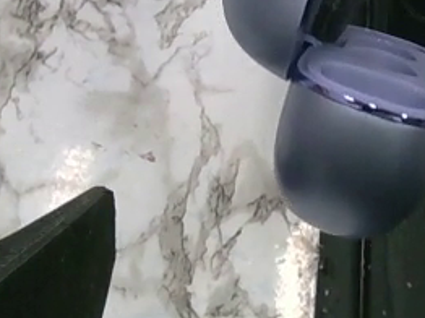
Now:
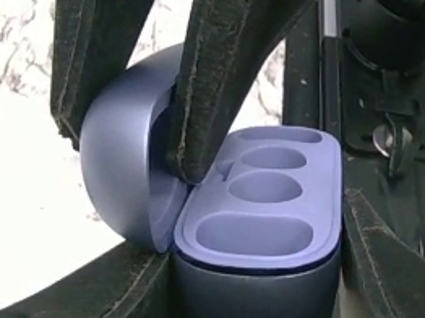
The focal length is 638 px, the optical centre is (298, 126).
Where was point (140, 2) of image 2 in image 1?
moved
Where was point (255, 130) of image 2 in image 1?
moved
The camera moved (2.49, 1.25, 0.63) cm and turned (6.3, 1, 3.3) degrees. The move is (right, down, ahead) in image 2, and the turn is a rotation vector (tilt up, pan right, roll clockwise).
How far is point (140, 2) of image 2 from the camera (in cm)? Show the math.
In image 1: it moved, so can't triangulate
Estimated depth ≈ 11.9 cm
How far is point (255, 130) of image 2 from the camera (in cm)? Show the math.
In image 1: it moved, so can't triangulate
Estimated depth ≈ 14.0 cm
